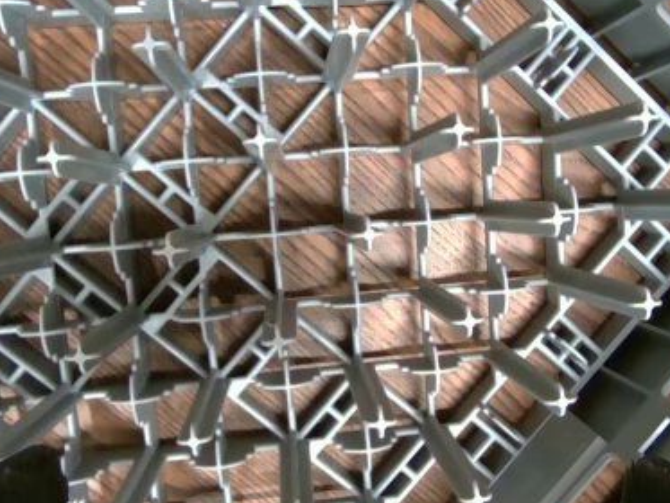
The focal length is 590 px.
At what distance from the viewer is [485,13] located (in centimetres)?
30.0

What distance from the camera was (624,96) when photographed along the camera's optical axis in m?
0.306

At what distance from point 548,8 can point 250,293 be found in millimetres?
208

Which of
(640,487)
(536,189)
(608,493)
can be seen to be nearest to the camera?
(640,487)

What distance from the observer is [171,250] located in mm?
268

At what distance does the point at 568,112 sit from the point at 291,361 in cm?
19.6

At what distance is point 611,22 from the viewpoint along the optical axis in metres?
0.280

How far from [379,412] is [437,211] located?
10.9cm

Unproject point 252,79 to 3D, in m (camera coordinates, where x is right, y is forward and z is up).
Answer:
(-0.039, 0.283, 0.082)

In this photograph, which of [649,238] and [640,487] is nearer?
[640,487]

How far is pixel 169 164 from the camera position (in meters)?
0.284

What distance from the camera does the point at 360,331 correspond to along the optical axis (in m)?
0.302

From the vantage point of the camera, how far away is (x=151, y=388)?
11.43 inches

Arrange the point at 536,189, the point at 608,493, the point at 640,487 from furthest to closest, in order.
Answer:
the point at 536,189
the point at 608,493
the point at 640,487

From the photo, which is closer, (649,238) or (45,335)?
(45,335)

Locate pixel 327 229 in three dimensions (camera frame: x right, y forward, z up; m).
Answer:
(-0.003, 0.294, 0.011)

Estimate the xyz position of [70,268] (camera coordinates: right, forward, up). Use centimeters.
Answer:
(-12.9, 28.6, -0.8)

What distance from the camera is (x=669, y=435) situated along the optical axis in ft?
0.814

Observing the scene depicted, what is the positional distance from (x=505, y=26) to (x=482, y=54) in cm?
2.2

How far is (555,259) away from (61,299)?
25.4 cm

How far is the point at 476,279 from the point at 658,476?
0.748 ft

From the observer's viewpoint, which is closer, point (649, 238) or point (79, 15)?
point (79, 15)

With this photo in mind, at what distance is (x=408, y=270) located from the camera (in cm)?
30.7
